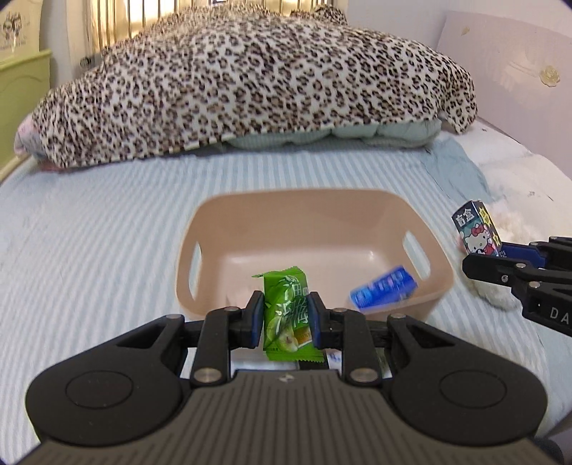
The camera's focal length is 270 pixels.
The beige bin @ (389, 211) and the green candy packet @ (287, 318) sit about 12 inches from each other.
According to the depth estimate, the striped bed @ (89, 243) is 16 inches from the camera.
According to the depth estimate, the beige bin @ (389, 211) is 15 inches from the camera.
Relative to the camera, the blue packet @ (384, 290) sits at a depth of 12 inches.
